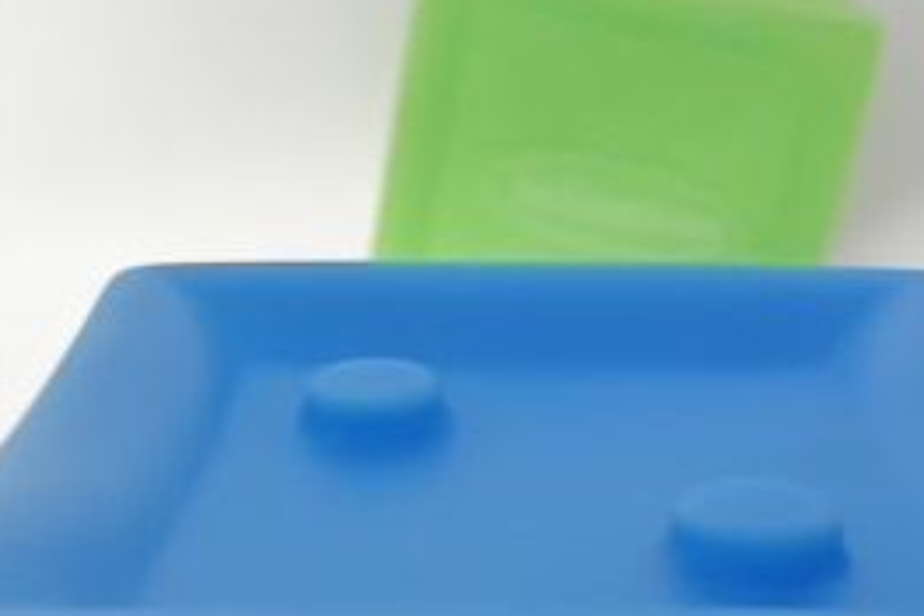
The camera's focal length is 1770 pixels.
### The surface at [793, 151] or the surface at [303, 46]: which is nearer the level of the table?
The surface at [303, 46] is lower.

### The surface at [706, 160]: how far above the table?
Its height is 5.2 centimeters.

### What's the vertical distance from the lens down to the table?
It's 25.5 centimeters up.

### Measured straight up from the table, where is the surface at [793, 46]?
It's 5.2 centimeters up.

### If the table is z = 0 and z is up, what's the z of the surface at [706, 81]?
Its height is 5.2 centimeters.

